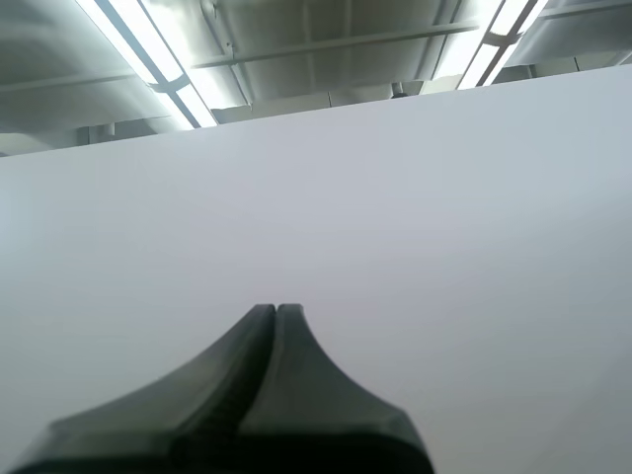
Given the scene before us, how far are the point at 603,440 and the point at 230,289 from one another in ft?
1.689

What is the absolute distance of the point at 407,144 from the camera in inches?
21.41

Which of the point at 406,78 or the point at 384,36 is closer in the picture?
the point at 384,36

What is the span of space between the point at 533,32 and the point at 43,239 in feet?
7.827

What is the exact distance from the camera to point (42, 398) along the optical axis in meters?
0.526

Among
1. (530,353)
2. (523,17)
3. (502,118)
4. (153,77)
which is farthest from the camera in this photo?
(153,77)

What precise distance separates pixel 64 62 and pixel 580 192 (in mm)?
2380

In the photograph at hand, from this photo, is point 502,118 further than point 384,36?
No

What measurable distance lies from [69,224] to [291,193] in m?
0.329

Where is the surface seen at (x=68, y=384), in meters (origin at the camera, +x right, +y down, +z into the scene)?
(-0.354, 0.207, 0.528)

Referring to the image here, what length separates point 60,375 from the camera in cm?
53.0

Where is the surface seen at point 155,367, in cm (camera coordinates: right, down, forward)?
(-22.9, 18.1, 52.2)

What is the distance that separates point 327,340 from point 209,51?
196.0 cm

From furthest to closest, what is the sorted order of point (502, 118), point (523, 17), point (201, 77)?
1. point (201, 77)
2. point (523, 17)
3. point (502, 118)

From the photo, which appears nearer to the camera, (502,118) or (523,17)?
(502,118)

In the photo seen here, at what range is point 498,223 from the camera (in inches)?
20.49

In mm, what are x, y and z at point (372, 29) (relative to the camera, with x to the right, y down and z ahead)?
(251, -1048, 1932)

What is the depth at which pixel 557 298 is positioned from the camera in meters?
0.502

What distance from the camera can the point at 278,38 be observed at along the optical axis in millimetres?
1945

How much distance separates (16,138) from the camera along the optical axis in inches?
103.25

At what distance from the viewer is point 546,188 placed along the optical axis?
0.525 metres

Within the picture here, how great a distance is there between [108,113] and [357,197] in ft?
8.097

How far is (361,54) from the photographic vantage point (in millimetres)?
2110
